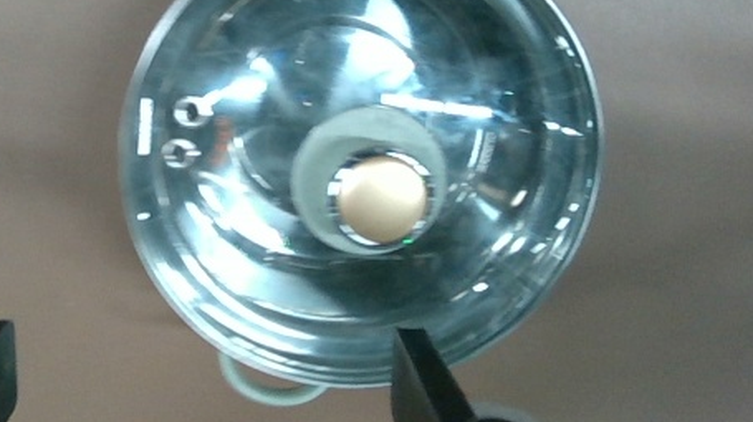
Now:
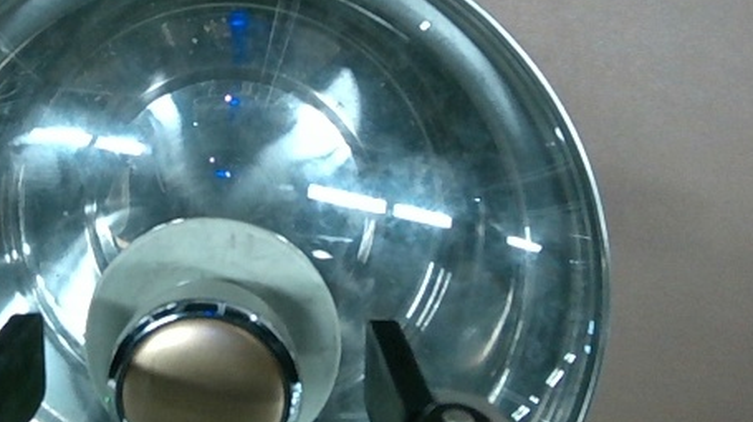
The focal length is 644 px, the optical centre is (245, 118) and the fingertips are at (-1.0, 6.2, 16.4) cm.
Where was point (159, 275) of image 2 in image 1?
[340, 143]
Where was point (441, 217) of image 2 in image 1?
[482, 109]
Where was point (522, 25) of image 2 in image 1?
out of view
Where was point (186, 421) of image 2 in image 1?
[375, 215]
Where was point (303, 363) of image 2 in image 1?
[433, 180]
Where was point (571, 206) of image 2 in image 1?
[576, 92]
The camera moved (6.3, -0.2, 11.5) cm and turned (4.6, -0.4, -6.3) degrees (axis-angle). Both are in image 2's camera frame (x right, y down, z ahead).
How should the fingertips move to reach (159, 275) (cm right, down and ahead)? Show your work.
Match in image 1: (340, 143)
Lens distortion: small
Corrected for the turn = (340, 143) rotated by (-4.6, 0.4, 6.3) degrees = (339, 206)
Shift in x = 339 - 159 = 180 px
Pixels from centre = 339 - 245 = 94 px
Depth = (focal length · move right - pixels from centre · move ahead) / shift = (644 · 6.3 - 94 · 11.5) / 180 = (4057.2 - 1081) / 180 = 2976.2 / 180 = 16.5 cm
Right of the camera = (x - centre x) · depth / focal length = (159 - 245) · 16.5 / 644 = -2.2 cm
Down from the camera = (y - centre y) · depth / focal length = (275 - 118) · 16.5 / 644 = 4.0 cm
Offset = (right, down, depth) - fingertips = (-2.2, 4.0, 16.5) - (-1.0, 6.2, 16.4) = (-1.2, -2.2, 0.1) cm
Between the fingers? no
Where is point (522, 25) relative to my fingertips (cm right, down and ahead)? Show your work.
Match in image 1: out of view, so can't triangulate
Depth by eye ≈ 32.4 cm
Right of the camera = (x - centre x) · depth / focal length = (522 - 245) · 32.4 / 644 = 13.9 cm
Down from the camera = (y - centre y) · depth / focal length = (25 - 118) · 32.4 / 644 = -4.7 cm
Offset = (right, down, depth) - fingertips = (13.9, -4.7, 32.4) - (-1.0, 6.2, 16.4) = (14.9, -10.9, 16.0) cm
Between the fingers? no
